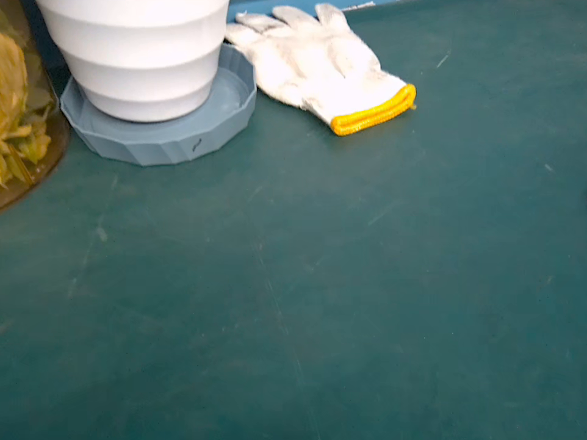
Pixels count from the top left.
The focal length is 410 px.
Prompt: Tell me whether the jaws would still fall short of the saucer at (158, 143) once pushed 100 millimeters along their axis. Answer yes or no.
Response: Yes

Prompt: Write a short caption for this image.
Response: White pot and work glove on a green surface

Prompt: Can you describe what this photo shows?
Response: A scuffed dark green surface fills most of the view. At the top, a white ribbed pot sits in a blue-grey faceted saucer, with a white work glove with a yellow cuff lying beside it. At the left edge, part of a rounded, see-through container with yellowish-green leafy material is visible.

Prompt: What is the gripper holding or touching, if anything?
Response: Nothing visible; no gripper is in view

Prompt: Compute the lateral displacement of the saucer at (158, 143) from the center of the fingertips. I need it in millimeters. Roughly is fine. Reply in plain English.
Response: 79 millimeters left to line up with the saucer at (158, 143).

